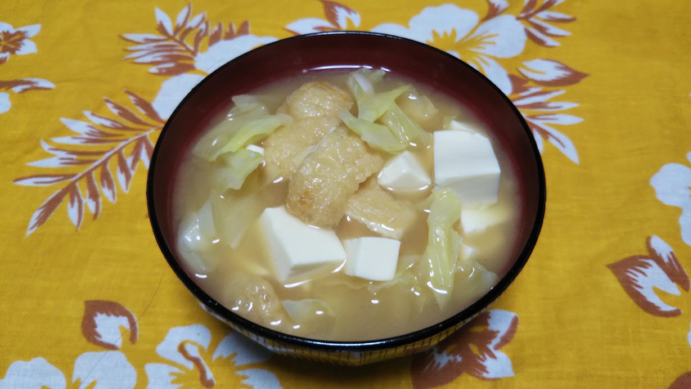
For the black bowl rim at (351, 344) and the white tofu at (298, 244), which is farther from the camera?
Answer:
The white tofu, I'd say.
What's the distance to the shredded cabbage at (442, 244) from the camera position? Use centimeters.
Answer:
The shredded cabbage at (442, 244) sits about 19.4 centimeters away.
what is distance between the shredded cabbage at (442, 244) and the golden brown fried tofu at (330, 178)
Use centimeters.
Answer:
Approximately 4.0 centimeters.
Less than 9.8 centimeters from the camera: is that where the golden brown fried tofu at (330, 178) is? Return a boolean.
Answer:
False
